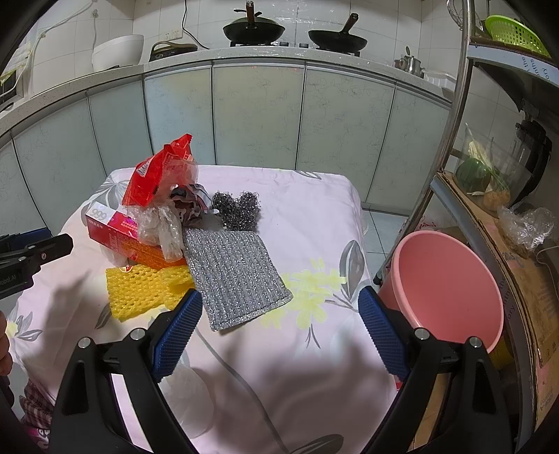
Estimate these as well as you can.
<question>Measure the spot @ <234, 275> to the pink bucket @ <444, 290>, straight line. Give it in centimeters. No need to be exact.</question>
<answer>It's about 38 centimeters.</answer>
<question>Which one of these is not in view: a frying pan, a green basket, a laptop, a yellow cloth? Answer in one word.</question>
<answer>Laptop</answer>
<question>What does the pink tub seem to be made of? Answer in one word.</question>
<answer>Plastic</answer>
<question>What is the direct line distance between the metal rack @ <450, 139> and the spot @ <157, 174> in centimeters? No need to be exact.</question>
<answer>It's about 62 centimeters.</answer>
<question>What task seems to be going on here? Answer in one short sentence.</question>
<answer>A gripper seems to be sorting or tidying items on a table.</answer>
